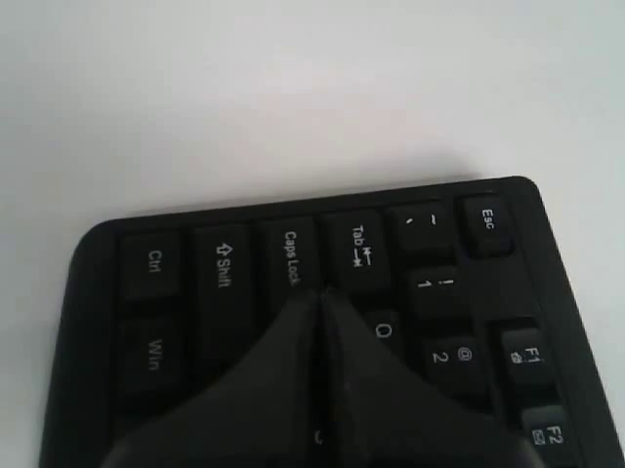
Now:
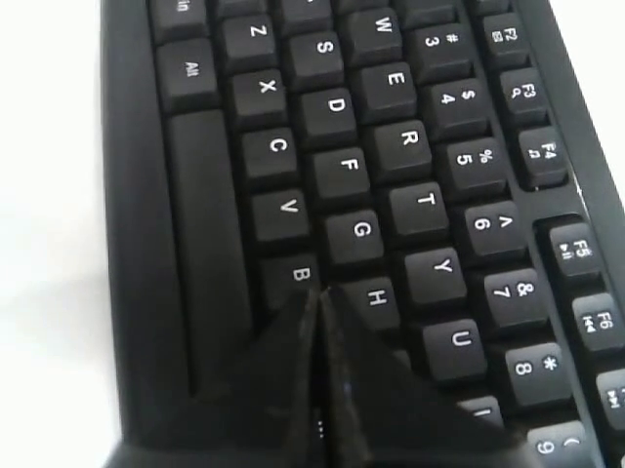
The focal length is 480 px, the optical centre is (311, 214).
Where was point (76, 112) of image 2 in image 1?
out of view
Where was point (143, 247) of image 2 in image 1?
out of view
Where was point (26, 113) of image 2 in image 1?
out of view
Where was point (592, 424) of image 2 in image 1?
out of view
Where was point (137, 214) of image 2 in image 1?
out of view
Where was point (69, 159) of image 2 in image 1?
out of view
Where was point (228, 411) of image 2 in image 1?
on the gripper
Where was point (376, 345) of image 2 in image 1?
on the gripper
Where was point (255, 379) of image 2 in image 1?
on the gripper
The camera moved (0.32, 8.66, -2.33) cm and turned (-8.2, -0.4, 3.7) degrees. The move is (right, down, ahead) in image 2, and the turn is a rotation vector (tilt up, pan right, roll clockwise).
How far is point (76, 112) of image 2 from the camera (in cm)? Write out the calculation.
In image 1: out of view, so can't triangulate
Estimated depth ≈ 15.5 cm
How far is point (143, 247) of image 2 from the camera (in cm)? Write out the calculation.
In image 1: out of view, so can't triangulate
Estimated depth ≈ 13.4 cm
